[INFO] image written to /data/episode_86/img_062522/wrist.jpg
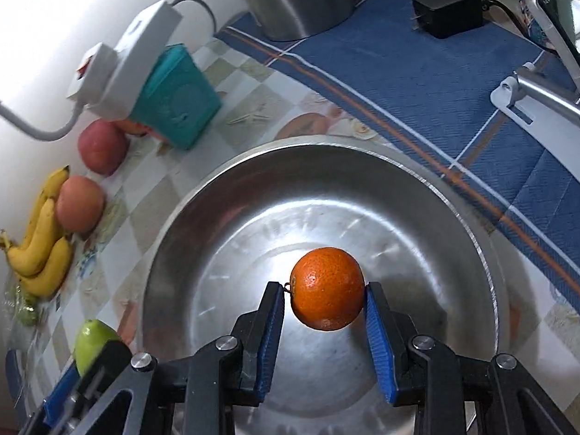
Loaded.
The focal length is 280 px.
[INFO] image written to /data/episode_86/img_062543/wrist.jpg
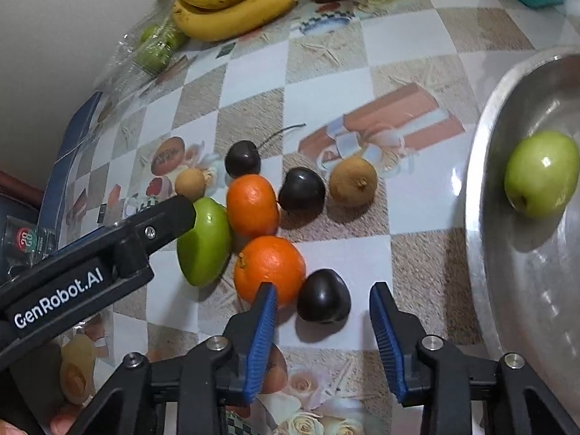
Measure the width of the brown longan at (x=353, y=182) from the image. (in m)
around 0.03 metres

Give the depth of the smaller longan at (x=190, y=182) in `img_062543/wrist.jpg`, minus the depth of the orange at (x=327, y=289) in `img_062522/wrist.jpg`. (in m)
0.09 metres

